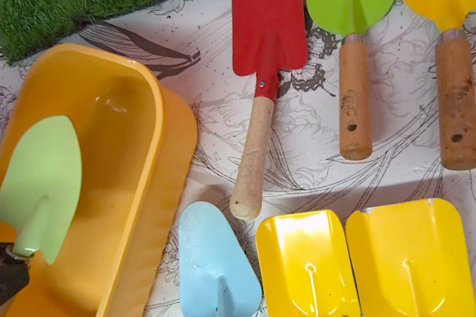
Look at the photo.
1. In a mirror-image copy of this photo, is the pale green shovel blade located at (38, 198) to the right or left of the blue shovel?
right
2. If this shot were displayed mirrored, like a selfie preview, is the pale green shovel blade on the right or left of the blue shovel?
right
